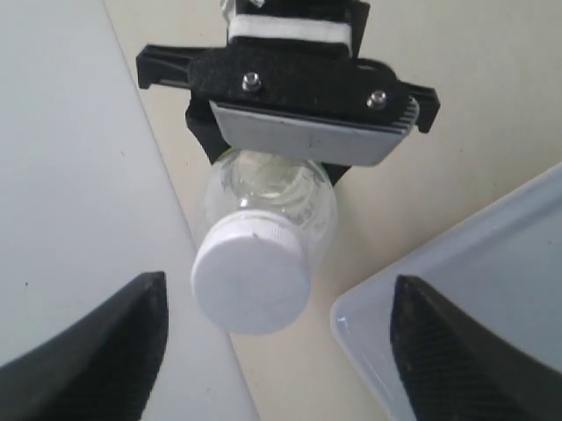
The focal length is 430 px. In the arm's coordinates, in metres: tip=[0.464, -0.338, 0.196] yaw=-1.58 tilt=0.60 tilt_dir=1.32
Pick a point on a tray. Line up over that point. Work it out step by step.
Tray: at (474, 290)
Going straight down, the gripper lands at: (457, 179)
Offset right in the picture ≈ 0.019 m
Offset up in the picture ≈ -0.075 m
Picture right, in the arm's axes = (cos(yaw), sin(yaw)) = (cos(-1.58), sin(-1.58)) = (-0.009, -1.000)
Picture up, in the arm's axes = (-sin(yaw), cos(yaw)) = (1.000, -0.009)
Move = offset right × picture right + offset up × picture up = 0.019 × (-0.009, -1.000) + (-0.075) × (1.000, -0.009) = (-0.075, -0.018) m
Goal = tip + move = (0.464, -0.338) + (-0.075, -0.018) = (0.389, -0.356) m
Distance to move = √((-0.075)² + (-0.018)²) = 0.077 m
Lined up before moving (within 0.02 m)? 0.077 ≥ 0.02, so no
